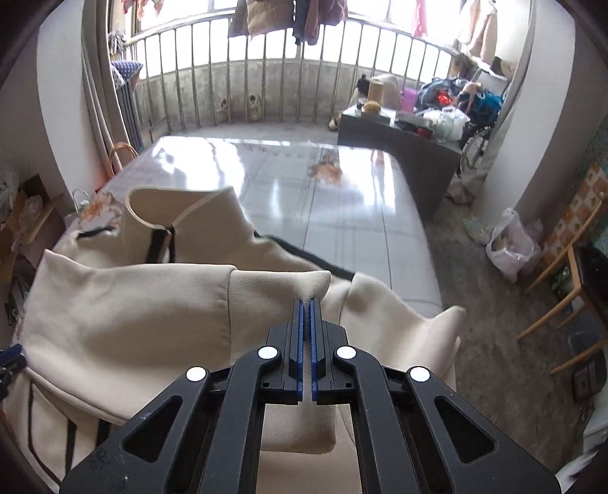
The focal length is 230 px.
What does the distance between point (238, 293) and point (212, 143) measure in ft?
1.350

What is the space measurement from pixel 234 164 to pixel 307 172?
127 mm

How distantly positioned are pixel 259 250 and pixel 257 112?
6.408ft

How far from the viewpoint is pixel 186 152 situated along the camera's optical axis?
39.7cm

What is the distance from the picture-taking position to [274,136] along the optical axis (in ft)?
5.166

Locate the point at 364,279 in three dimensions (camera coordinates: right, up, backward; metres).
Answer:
(0.049, -0.027, -0.211)

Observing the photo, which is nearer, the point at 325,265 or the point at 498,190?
the point at 325,265

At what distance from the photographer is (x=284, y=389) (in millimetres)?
62

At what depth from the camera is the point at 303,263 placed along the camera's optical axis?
8.71 inches

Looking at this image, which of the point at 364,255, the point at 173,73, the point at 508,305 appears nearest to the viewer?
the point at 364,255

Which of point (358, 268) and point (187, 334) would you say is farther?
point (358, 268)

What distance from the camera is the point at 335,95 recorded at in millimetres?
1675

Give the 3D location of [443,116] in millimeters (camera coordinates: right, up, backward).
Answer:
(587, 591, -785)

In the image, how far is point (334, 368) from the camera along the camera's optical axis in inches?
2.85

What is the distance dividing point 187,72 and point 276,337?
219.1 centimetres

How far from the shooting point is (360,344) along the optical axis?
0.173m

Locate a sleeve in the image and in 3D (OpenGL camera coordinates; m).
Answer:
(125, 319), at (-0.135, -0.051, -0.127)

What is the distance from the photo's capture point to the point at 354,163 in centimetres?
39.7
